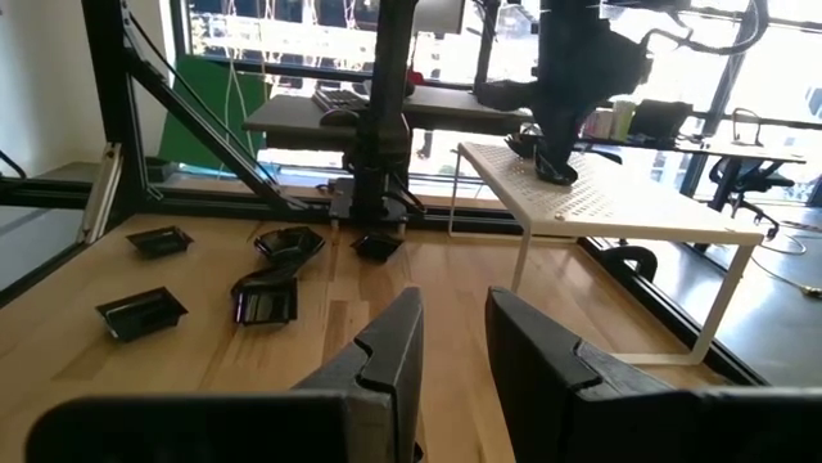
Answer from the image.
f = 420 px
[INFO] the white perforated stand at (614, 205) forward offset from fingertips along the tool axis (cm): 30
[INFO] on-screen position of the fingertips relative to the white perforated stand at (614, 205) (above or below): below
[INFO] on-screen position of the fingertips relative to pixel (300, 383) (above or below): above
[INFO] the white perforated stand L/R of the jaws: right
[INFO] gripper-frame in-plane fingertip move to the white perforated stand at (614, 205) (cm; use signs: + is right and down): 18, 7
